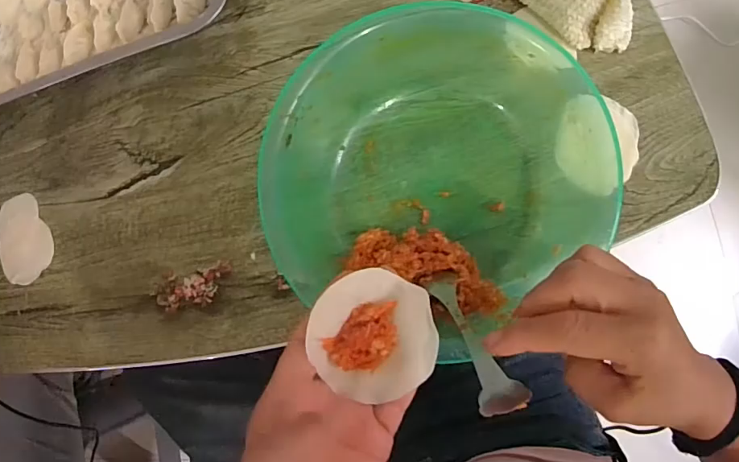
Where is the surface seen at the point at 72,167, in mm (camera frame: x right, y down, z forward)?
(-274, -47, 398)

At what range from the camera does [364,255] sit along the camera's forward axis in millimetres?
357

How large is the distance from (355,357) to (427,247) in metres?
0.130

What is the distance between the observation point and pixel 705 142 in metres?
0.368

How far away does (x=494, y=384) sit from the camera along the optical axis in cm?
25.5

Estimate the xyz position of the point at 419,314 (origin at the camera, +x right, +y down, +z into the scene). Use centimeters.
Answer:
(2.6, 4.3, 25.0)

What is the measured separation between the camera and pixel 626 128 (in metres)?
0.369

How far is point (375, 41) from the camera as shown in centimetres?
37.4

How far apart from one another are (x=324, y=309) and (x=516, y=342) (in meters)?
0.096

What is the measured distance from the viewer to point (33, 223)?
1.290ft

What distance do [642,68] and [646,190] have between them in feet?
0.362

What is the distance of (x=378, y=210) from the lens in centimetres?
37.6

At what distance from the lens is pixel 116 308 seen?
0.381 meters

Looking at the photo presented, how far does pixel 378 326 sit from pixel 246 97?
24.2 cm

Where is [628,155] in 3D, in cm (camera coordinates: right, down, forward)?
(21.6, -5.1, 36.8)

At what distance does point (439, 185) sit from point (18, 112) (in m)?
0.425

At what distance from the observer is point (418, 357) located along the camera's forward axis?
24.7cm
